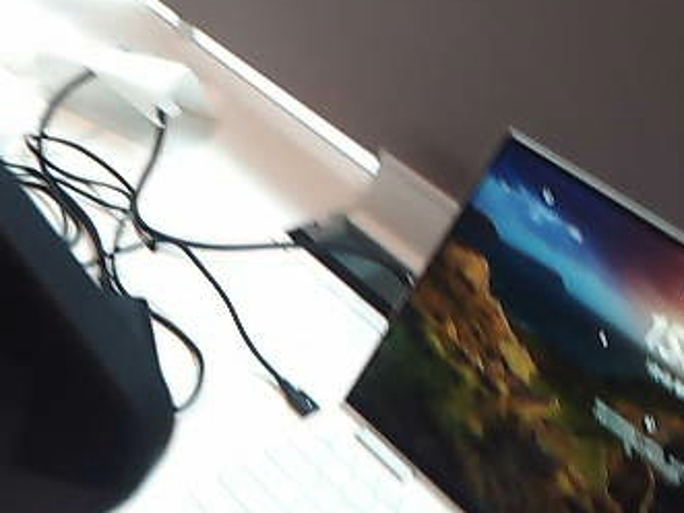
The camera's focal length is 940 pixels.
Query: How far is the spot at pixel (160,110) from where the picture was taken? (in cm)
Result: 78.1 cm from the camera.
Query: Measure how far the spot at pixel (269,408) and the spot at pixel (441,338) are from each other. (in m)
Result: It's about 0.116 m.
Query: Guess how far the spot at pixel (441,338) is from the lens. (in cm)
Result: I'd estimate 56.6 cm.
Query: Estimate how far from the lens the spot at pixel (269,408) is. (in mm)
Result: 588 mm.
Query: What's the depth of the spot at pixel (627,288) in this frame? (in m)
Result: Its depth is about 0.511 m.
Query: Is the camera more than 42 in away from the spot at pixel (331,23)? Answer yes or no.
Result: No.
